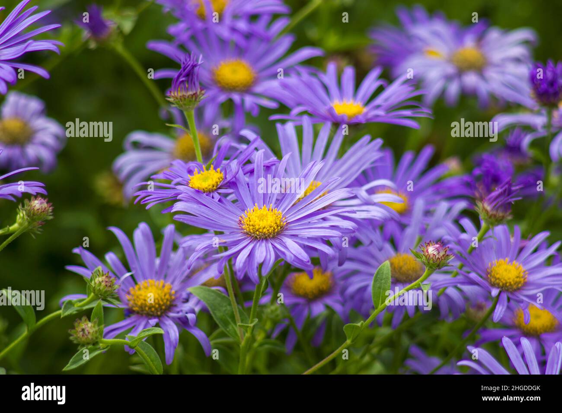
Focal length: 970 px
- Is the out-of-focus purple flower at (237, 68) at a shallower depth than the green stem at (371, 319)? True or false?
= False.
- Could you work out the distance between the bright yellow disc florets at (151, 298) and the purple aster flower at (266, 220), in centimeters? Digits only.
= 3.9
- how far apart the green stem at (371, 319) and the point at (252, 206)
Give it in centimeters. Digits only.
= 4.3
- Given the green leaf at (219, 309) and the point at (61, 186), return the one closer to the camera.
= green leaf at (219, 309)
